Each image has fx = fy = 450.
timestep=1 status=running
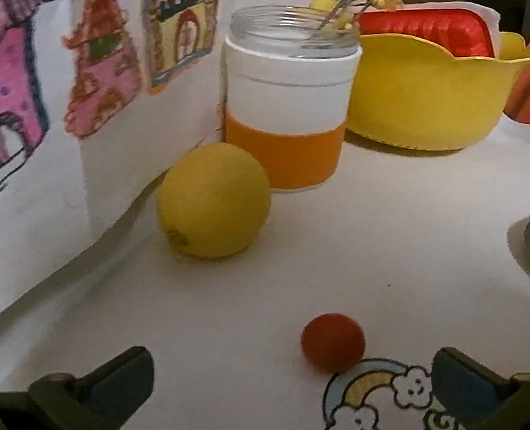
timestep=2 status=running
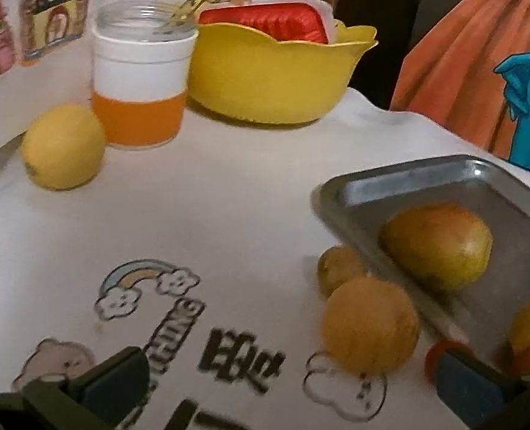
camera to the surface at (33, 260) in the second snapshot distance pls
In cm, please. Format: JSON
{"estimate_cm": 22.4}
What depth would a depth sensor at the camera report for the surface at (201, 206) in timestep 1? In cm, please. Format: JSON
{"estimate_cm": 20.3}
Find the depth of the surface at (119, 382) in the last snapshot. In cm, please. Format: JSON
{"estimate_cm": 11.4}
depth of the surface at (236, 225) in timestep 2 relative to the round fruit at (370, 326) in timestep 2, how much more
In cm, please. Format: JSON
{"estimate_cm": 9.9}
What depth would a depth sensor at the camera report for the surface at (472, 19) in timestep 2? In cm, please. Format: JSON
{"estimate_cm": 64.0}
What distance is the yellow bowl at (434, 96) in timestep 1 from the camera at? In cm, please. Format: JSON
{"estimate_cm": 29.0}
